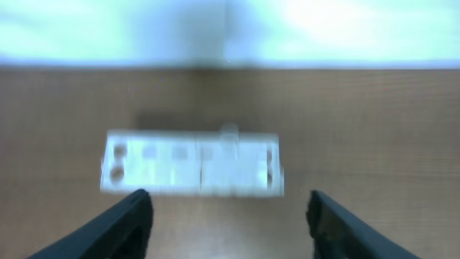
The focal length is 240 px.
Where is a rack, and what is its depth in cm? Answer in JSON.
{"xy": [191, 162], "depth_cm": 23.4}
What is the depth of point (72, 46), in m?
0.34
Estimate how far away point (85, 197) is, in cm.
30.9
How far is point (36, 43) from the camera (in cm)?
33.1
